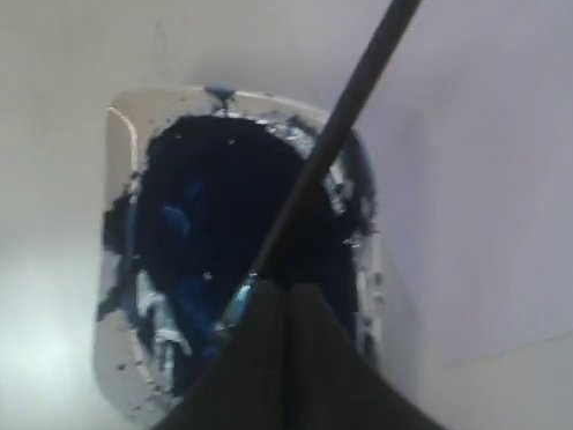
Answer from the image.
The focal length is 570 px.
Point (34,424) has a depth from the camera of 575 mm.
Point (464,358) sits 254 mm from the camera.
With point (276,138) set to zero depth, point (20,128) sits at 246 mm.
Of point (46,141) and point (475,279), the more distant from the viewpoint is point (46,141).
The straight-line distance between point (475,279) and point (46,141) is 412 mm.
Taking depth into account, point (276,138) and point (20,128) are 357 mm apart.
